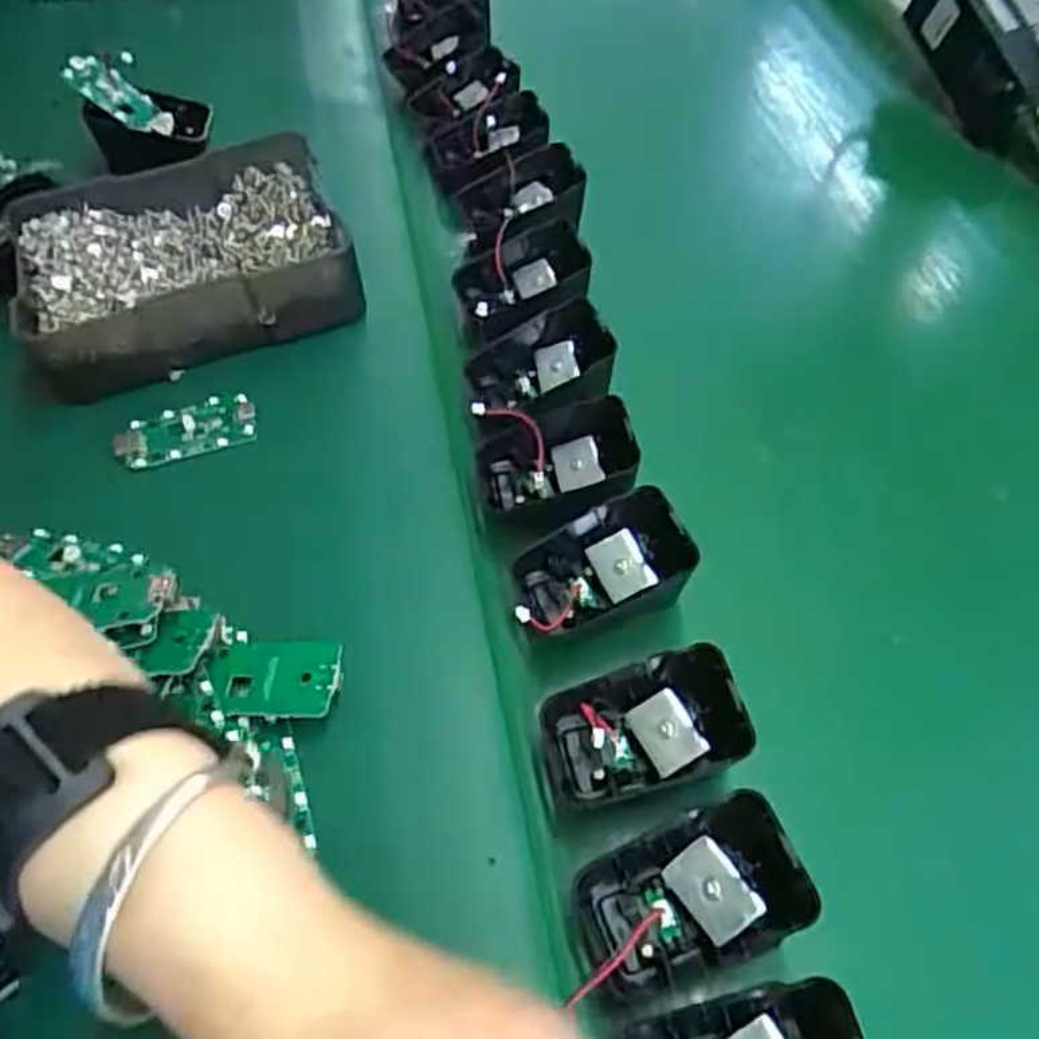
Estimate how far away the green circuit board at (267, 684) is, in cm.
32.3
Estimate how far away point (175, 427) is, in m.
0.401
